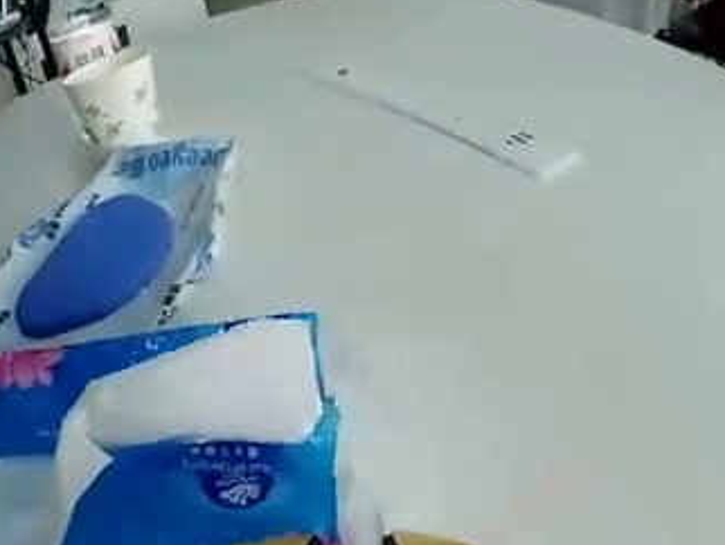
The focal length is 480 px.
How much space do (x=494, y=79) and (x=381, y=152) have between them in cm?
19.2

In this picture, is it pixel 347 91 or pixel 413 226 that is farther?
pixel 347 91

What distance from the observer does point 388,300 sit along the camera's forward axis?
21.9cm

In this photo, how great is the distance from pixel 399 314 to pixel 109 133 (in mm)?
256

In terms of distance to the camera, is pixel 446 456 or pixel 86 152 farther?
pixel 86 152

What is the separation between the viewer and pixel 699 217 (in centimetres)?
26.4

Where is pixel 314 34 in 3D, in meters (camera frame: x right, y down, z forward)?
(-0.061, -0.325, 0.588)

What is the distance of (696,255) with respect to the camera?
0.237 metres

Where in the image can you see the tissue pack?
[181, 505]

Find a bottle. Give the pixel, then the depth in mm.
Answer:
[82,10], 295 mm

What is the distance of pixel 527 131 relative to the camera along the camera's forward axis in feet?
1.126

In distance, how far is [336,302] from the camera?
220 millimetres

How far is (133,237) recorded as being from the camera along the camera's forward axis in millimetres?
239

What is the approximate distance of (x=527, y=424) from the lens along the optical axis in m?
0.169

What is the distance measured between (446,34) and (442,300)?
47.9 centimetres

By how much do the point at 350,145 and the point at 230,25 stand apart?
20.68 inches

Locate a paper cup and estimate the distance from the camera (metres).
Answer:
[115,97], 0.291 metres

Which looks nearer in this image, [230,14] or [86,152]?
[86,152]

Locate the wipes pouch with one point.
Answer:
(93, 253)

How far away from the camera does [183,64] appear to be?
54.9cm

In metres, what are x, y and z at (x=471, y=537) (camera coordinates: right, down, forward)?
(0.038, 0.087, 0.138)
